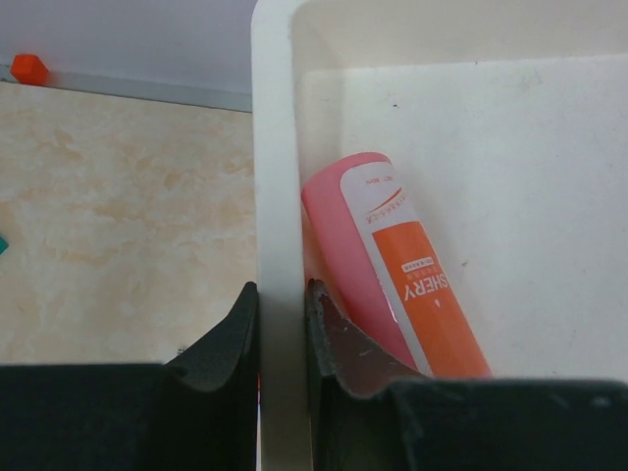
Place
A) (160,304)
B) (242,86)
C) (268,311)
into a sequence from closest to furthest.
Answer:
(268,311) → (160,304) → (242,86)

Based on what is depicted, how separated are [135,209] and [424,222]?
1.083 feet

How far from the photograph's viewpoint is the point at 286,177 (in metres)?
0.144

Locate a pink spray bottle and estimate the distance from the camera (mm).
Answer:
(385, 266), 151 mm

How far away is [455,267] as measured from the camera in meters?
0.174

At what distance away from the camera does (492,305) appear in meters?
0.170

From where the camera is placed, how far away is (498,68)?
197 mm

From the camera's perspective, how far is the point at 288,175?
0.472ft

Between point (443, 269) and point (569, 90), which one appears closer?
point (443, 269)

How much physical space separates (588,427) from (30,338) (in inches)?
17.96

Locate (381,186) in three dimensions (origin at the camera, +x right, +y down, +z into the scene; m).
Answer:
(0.025, -0.018, 0.161)

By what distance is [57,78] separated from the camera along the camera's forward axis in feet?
1.574

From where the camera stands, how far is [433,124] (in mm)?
190

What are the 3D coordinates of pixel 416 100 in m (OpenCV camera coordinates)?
(0.046, -0.061, 0.193)

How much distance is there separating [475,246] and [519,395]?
15.1cm

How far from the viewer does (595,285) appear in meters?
0.173

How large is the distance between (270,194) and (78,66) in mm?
459

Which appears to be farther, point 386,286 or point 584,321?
point 584,321
